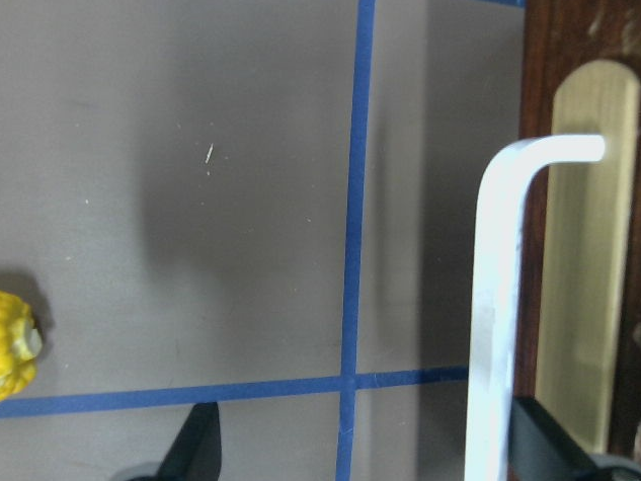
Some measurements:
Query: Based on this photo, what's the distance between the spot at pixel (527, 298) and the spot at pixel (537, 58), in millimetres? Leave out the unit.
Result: 79
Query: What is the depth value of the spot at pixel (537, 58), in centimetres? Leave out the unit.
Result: 15.0
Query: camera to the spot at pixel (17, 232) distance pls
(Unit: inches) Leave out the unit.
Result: 9.0
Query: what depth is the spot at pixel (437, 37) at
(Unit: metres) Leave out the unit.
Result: 0.277
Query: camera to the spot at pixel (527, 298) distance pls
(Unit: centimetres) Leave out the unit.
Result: 16.0
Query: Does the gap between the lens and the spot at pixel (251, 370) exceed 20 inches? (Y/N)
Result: N
